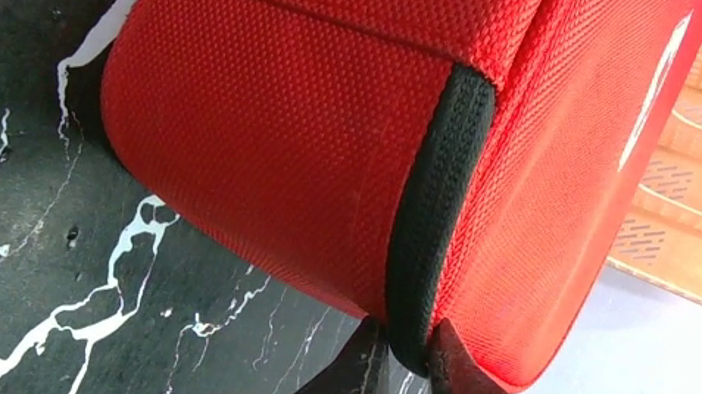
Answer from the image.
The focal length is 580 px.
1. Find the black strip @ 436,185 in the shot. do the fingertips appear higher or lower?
lower
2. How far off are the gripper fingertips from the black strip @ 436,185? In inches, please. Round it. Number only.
2
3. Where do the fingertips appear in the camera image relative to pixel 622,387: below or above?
above
